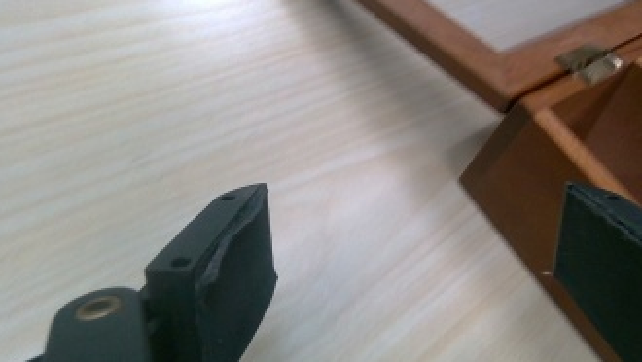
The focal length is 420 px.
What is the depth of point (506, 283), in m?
0.158
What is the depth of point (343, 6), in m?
0.215
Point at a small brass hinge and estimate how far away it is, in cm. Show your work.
Pixel: (592, 61)
Endpoints: (574, 51), (611, 75)
Size in pixels = √((611 − 574)² + (75 − 51)²) = 44 px
Physical size ≈ 1.6 cm
Distance = focal length × physical size / size in pixels = 420 × 1.6 / 44 = 15.3 cm
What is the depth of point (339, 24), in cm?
20.7
